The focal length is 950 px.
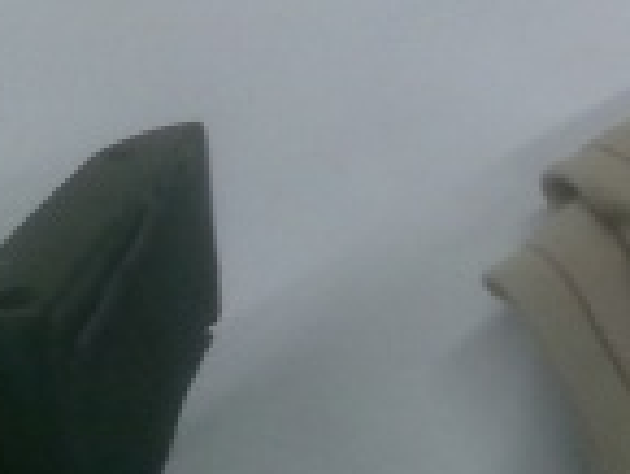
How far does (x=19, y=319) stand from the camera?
6.8 centimetres

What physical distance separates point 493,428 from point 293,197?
0.143 feet

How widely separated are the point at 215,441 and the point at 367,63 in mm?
64

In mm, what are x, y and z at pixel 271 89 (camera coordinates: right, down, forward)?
(-7, -24, 150)

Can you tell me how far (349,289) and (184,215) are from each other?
46mm

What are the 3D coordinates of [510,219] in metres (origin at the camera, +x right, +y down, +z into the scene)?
(0.029, -0.003, 0.140)

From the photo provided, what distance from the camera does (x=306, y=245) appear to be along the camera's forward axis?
5.40 inches

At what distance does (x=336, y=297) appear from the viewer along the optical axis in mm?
134

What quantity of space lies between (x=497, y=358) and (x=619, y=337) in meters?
0.03

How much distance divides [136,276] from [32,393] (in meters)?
0.01

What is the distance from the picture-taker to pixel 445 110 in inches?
5.86

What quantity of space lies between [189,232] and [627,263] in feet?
0.17

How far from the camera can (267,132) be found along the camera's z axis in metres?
0.15

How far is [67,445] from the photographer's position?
0.07 m

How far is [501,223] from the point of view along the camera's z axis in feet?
0.46

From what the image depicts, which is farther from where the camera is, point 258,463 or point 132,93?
point 132,93

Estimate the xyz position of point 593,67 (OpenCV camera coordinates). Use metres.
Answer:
(0.047, -0.029, 0.153)

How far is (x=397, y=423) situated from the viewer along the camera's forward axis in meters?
0.12

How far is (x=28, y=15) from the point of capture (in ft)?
0.51
